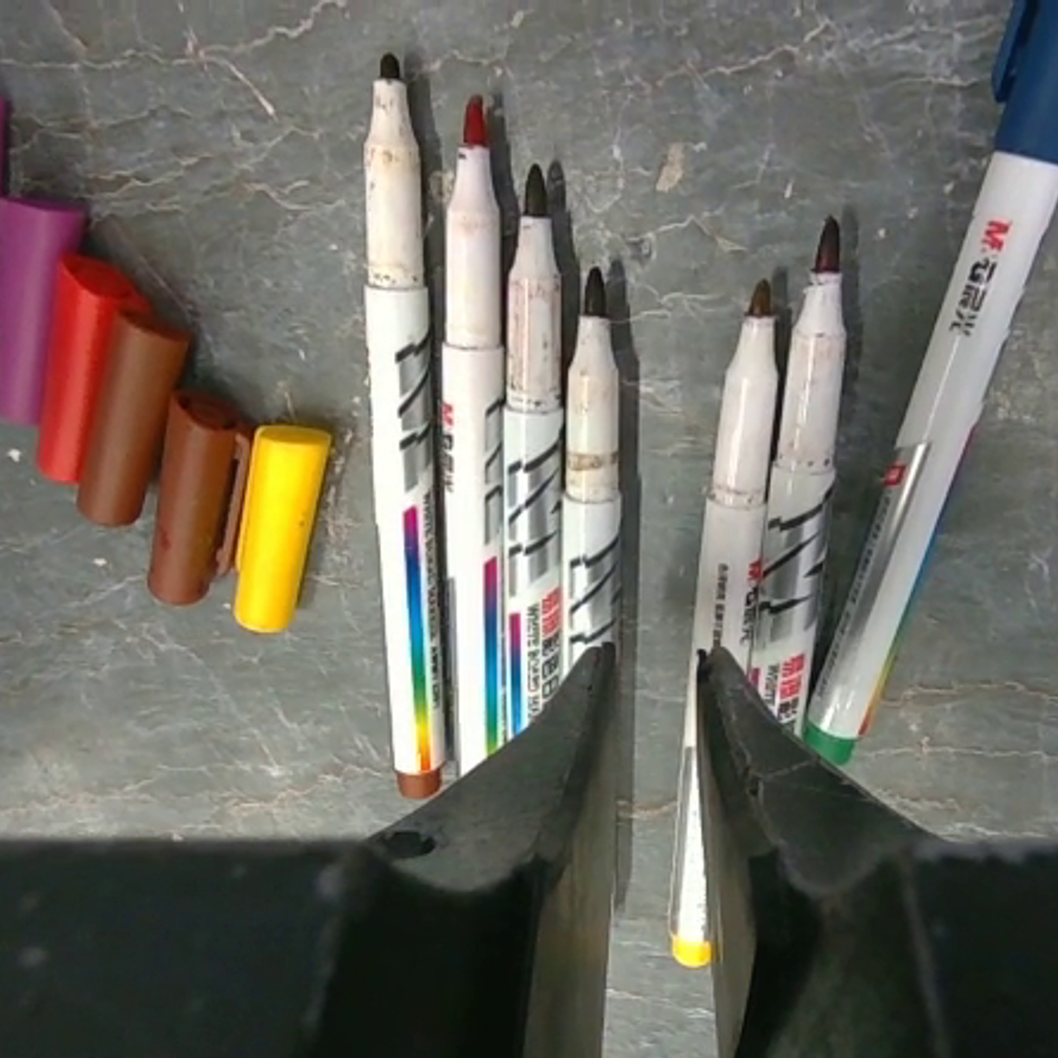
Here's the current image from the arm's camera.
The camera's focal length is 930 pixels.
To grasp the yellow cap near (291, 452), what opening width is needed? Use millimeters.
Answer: 12 millimeters
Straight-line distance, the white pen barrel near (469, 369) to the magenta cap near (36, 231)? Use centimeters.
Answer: 7.6 centimeters
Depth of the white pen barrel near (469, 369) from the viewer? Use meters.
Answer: 0.146 meters
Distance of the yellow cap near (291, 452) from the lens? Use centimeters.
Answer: 15.7 centimeters
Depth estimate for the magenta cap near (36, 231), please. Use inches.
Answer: 5.9 inches
